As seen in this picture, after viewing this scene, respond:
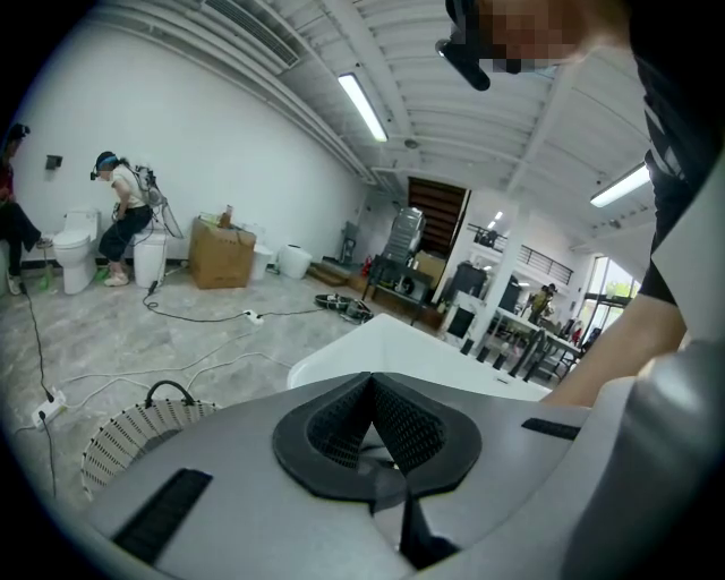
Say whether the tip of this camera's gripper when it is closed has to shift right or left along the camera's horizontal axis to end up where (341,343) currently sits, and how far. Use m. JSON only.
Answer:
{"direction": "left", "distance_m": 0.100}

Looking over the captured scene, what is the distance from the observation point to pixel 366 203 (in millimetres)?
4645

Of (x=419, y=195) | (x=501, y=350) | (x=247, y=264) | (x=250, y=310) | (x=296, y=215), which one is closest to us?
(x=250, y=310)

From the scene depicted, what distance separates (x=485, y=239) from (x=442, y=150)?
5.939 meters

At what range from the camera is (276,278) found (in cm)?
253.2

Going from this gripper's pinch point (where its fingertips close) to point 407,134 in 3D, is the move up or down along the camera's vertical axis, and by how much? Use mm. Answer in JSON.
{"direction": "up", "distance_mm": 2346}

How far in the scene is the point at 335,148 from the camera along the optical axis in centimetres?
264.3

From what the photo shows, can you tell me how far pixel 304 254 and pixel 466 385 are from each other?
2872mm

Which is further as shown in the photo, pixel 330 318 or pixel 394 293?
pixel 394 293

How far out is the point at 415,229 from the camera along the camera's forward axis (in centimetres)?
321.0

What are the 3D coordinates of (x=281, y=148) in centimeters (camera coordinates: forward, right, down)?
(201.4, -133.9, -216.6)

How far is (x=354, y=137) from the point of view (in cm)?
255.6

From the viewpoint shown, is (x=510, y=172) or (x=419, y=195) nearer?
(x=510, y=172)

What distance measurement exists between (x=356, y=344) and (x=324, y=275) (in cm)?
283.4

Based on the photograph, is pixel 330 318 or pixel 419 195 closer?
pixel 330 318

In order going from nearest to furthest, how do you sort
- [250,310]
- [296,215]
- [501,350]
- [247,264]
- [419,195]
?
[250,310], [247,264], [501,350], [296,215], [419,195]

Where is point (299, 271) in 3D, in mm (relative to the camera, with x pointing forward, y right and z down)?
(2868, -1214, -330)

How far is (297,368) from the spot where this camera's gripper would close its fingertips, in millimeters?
342

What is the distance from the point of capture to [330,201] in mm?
3432

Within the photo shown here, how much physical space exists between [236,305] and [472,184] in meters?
3.808

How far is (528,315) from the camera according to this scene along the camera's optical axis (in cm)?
230.9

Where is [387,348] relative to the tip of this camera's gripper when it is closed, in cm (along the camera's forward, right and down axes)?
(79.0, 9.5, 26.4)

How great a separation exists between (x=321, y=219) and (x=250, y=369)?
329.0 centimetres

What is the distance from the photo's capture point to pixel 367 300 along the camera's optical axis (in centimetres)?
317.4

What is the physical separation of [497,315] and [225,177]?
4569mm

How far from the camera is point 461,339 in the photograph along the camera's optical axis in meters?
2.333

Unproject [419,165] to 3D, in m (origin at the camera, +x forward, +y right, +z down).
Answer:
(2.755, 0.956, -2.350)
